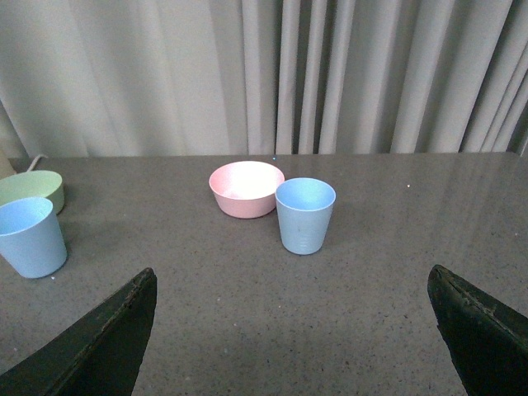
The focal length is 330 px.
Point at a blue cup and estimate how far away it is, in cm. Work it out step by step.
Position in the image: (305, 198)
Edge pixels: (305, 178), (305, 254)
Apparent size = 254 - 178 = 76 px
Real size: about 10.3 cm
Distance = focal length * real size / apparent size = 330 * 10.3 / 76 = 44.7 cm
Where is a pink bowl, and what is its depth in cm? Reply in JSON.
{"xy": [244, 186], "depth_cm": 58.1}
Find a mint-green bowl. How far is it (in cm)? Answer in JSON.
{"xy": [35, 183], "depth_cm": 57.6}
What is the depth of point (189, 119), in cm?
67.6
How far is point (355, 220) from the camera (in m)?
0.505
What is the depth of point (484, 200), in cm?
54.6
